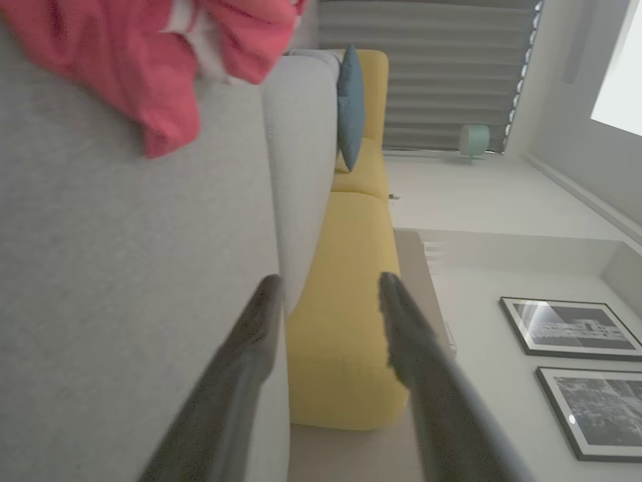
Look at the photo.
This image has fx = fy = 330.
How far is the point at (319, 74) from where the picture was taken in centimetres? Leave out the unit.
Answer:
112.0
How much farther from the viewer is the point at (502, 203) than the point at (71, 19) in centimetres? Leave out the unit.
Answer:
236.7
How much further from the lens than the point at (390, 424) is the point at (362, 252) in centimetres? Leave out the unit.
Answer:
29.1
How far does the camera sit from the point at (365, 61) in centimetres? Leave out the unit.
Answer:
264.8
